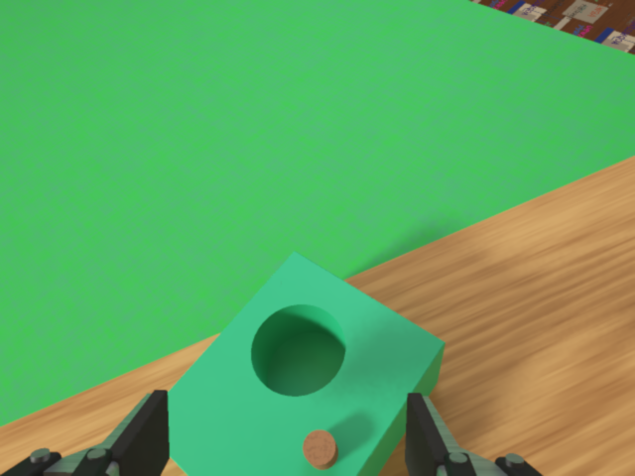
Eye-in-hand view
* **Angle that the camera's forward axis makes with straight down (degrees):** 35°
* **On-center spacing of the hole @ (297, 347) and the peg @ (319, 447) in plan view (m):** 0.048 metres
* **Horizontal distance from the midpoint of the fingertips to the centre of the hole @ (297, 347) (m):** 0.045 metres
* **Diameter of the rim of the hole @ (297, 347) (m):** 0.046 metres
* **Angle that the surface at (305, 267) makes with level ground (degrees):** 0°
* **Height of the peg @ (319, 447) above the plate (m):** 0.011 metres
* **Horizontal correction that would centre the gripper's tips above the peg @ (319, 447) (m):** 0.008 metres
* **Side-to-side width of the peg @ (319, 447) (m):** 0.013 metres
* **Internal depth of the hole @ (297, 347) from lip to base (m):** 0.036 metres
